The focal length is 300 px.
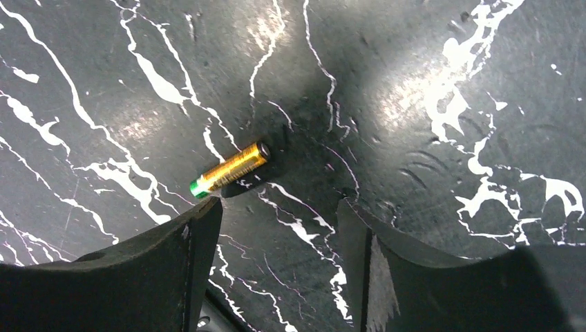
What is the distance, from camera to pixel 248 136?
14.1cm

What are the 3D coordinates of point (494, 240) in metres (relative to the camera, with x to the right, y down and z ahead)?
(0.105, 0.037, 0.155)

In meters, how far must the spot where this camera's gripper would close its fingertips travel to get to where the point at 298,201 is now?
0.012

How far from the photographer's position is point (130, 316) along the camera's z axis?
0.067 meters

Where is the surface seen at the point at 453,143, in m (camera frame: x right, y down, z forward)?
(0.072, -0.012, 0.135)

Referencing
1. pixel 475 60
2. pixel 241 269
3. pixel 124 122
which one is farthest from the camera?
pixel 241 269

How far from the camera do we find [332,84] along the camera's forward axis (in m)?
0.128

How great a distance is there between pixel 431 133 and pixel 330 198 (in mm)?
56

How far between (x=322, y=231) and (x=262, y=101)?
0.075 metres

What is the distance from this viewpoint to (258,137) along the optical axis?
0.463 ft

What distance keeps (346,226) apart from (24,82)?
0.162m

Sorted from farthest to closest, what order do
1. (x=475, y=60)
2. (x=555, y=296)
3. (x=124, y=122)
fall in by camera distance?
(x=124, y=122)
(x=475, y=60)
(x=555, y=296)

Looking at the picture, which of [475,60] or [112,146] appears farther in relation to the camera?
[112,146]

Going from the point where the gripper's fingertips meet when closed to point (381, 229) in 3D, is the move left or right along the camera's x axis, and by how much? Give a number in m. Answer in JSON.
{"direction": "right", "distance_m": 0.037}

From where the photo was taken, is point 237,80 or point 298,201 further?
point 298,201

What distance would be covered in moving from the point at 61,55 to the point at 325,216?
5.67 inches

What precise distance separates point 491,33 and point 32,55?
0.195 m

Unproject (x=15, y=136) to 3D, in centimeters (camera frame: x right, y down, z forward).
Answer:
(-14.2, -1.7, 15.2)

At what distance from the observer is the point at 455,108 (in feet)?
0.420

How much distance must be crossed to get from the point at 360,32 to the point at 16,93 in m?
0.161

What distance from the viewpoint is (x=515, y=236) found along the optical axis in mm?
153

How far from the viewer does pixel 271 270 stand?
0.176 meters

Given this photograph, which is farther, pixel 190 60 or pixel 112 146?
pixel 112 146

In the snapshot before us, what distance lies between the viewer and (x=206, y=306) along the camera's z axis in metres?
0.181

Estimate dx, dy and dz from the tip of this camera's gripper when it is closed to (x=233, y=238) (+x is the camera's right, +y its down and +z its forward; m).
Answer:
(-0.026, 0.021, 0.019)

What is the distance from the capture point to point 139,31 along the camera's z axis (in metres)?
0.125

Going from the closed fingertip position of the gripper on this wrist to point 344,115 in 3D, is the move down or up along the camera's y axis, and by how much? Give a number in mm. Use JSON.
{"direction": "up", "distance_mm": 42}
